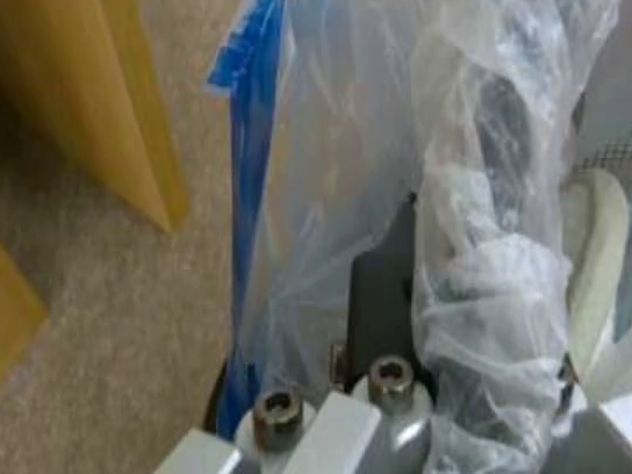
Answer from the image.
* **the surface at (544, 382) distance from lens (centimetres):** 8.9
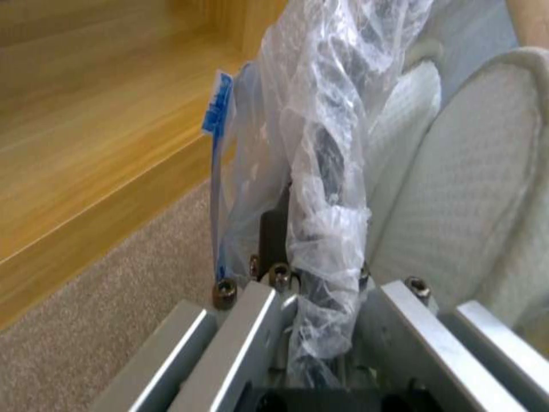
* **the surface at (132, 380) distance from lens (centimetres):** 6.7
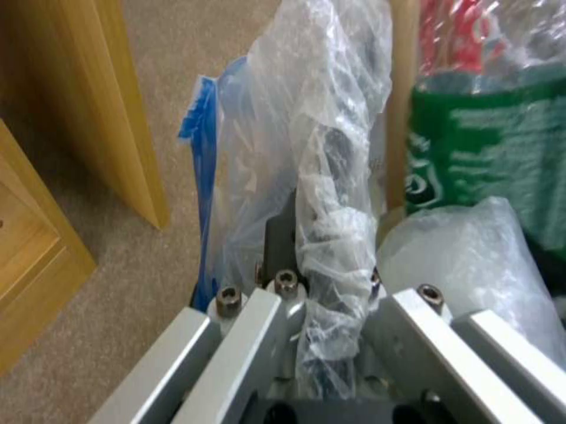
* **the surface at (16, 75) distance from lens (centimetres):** 46.5
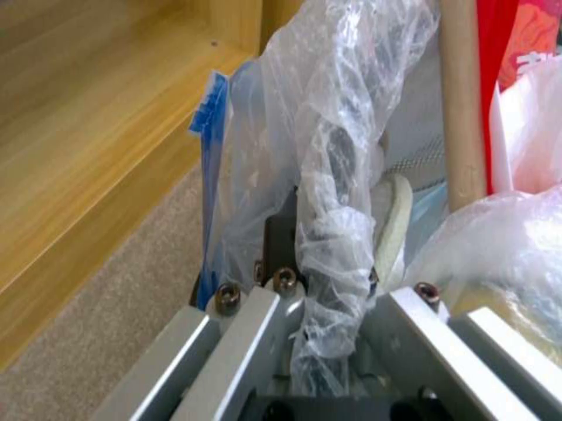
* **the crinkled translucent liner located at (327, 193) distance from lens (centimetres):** 9.2
